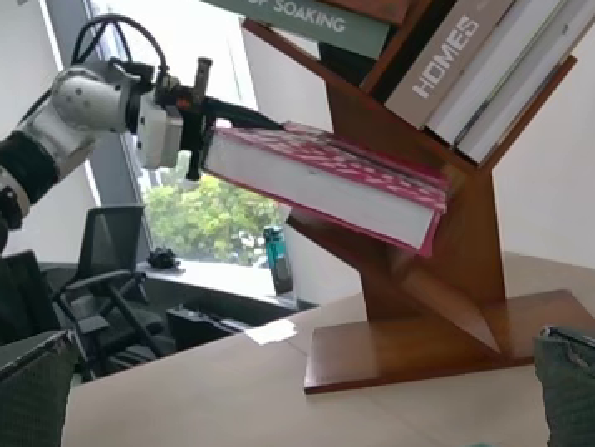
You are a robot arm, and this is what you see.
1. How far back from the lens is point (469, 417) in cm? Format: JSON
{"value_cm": 51.7}
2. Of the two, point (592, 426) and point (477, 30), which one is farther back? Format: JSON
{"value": "point (477, 30)"}
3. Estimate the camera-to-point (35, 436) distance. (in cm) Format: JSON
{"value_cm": 8.0}
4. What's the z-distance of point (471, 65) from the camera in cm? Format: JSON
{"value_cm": 55.8}
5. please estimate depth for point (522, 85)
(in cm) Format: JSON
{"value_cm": 55.8}
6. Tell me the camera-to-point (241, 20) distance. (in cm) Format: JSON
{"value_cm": 56.5}
